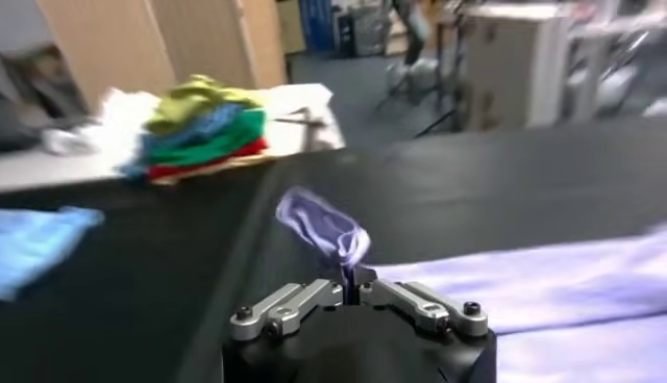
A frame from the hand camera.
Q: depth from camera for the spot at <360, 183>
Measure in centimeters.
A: 50.5 cm
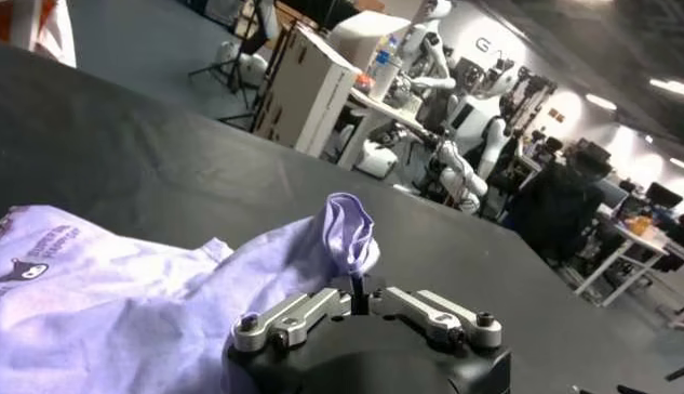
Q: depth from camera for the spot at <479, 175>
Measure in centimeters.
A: 201.8 cm
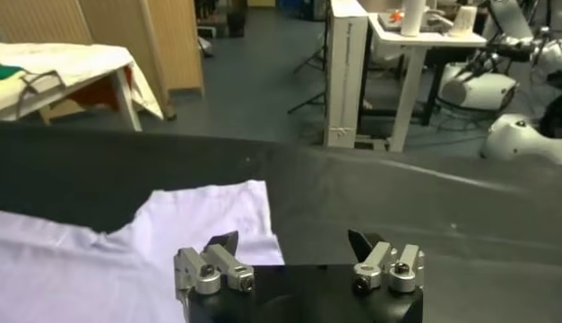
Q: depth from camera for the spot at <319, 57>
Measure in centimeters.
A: 346.0 cm
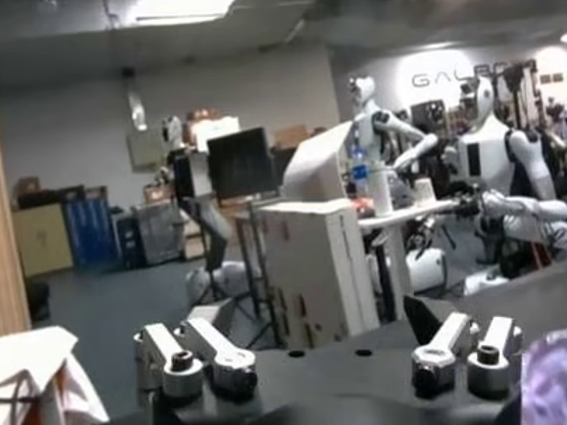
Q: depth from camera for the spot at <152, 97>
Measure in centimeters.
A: 717.2 cm
